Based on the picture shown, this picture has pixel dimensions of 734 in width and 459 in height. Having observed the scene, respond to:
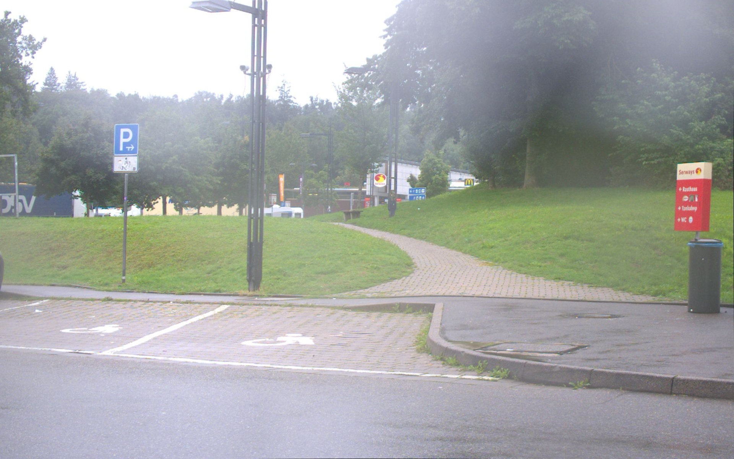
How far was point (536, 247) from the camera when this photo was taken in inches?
1128

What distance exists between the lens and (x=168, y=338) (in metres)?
16.4

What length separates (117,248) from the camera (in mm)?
29408

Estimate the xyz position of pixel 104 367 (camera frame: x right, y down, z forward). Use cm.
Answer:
(-262, 143, 1319)

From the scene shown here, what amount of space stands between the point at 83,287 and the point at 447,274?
273 inches

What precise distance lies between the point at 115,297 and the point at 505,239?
1189cm

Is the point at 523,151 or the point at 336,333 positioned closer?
the point at 336,333

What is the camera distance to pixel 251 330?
1721 centimetres

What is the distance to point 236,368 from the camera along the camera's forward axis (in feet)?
44.5

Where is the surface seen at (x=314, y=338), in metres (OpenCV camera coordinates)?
(-0.62, 1.40, 16.23)

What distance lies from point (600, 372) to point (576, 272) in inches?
495

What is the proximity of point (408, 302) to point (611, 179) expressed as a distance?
31180 millimetres

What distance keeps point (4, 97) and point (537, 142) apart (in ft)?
69.7

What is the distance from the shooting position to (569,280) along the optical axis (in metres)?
23.0

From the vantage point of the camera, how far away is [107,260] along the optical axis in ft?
94.6

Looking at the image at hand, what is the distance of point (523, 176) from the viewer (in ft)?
165

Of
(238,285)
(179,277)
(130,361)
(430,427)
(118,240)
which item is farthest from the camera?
(118,240)

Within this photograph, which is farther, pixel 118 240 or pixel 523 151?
pixel 523 151

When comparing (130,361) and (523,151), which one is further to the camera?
(523,151)

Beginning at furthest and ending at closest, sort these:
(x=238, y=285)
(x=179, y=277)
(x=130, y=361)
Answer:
(x=179, y=277)
(x=238, y=285)
(x=130, y=361)

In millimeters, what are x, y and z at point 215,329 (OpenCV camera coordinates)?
(-1961, 1376, 17264)

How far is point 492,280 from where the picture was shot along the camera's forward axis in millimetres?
23383

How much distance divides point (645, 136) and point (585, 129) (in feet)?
11.4
